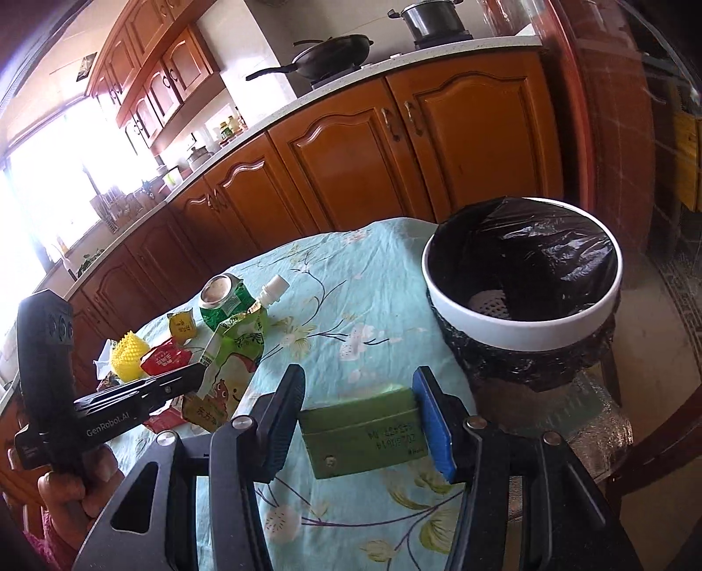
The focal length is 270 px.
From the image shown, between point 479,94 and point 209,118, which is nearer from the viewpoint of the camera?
point 479,94

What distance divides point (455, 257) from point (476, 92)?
597 mm

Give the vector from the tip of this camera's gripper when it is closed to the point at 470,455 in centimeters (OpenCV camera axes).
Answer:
(3.2, 0.8, -6.5)

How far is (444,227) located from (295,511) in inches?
11.90

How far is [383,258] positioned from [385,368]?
16.8cm

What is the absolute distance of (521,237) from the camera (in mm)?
266

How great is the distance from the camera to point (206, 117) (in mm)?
1308

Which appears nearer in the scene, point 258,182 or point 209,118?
point 258,182

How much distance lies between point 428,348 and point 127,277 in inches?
60.33

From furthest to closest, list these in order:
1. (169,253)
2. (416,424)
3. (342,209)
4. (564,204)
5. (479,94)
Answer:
(169,253), (342,209), (479,94), (564,204), (416,424)

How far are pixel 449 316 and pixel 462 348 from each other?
0.028 meters

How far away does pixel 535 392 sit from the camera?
0.171m

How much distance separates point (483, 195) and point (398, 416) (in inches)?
32.51

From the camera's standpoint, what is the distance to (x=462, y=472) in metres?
0.061

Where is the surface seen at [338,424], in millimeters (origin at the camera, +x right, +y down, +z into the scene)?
(-7, 47, 97)

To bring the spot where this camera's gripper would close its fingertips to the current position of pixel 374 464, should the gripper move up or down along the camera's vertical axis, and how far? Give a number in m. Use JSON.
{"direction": "down", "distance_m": 0.029}

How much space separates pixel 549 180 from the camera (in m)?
0.597

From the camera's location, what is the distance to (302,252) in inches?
18.18

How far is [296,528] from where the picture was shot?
0.446 feet

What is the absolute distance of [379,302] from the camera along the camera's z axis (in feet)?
0.926

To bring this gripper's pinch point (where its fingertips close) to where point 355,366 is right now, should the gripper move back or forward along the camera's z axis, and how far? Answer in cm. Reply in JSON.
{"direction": "forward", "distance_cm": 10.3}

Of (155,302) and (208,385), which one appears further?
(155,302)

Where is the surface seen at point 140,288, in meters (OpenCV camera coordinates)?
(-1.171, -0.073, 1.116)

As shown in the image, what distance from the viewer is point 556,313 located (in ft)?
0.803

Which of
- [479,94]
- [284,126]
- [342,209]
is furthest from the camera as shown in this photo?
[342,209]

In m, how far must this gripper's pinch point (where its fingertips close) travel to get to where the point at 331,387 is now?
0.105

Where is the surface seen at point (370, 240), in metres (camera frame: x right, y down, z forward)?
(0.020, -0.092, 0.396)
